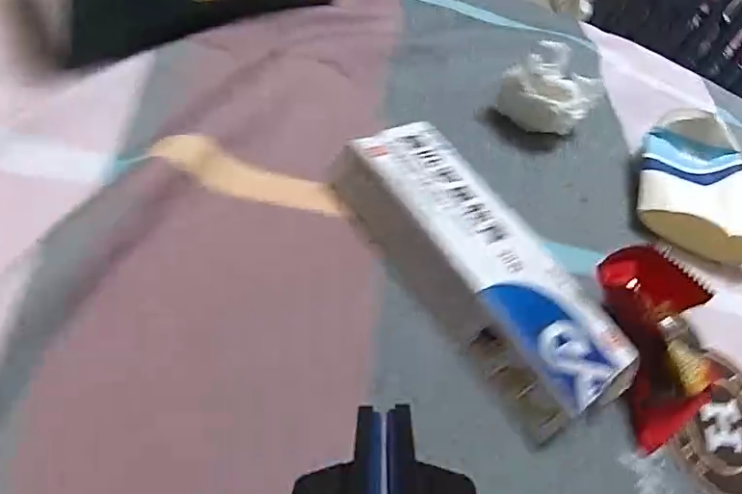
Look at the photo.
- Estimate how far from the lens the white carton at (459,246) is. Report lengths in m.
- Somewhere near 0.211 m.
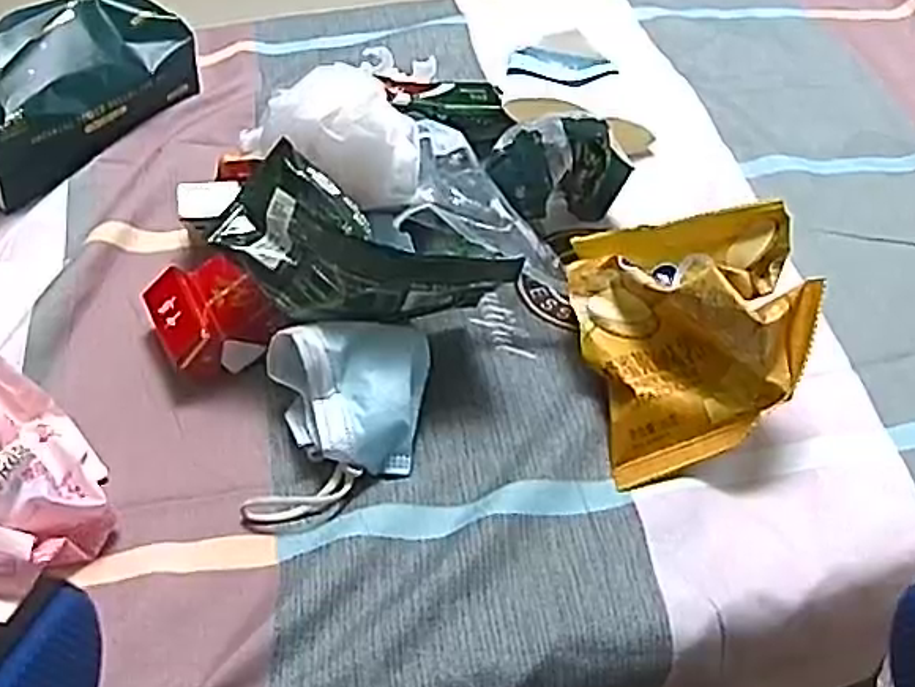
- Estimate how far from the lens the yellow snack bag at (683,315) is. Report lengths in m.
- Somewhere near 0.411 m.
